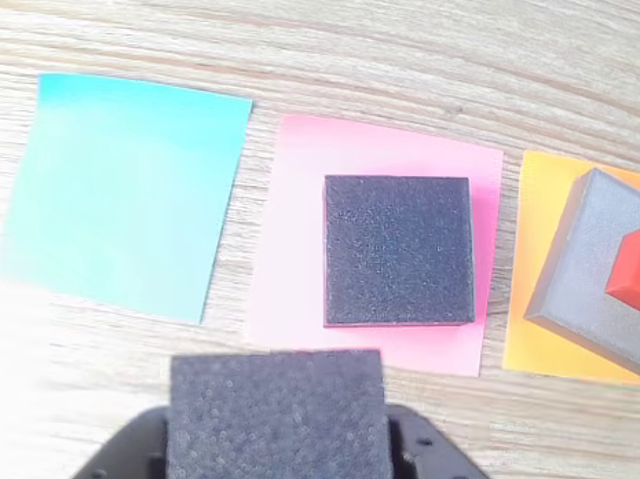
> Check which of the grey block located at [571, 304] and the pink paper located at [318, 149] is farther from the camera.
pink paper
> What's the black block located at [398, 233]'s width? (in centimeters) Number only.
6.9
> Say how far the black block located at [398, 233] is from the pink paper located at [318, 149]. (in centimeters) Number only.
6.6
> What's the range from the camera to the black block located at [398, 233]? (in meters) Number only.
0.284
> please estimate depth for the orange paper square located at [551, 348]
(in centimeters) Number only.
29.4
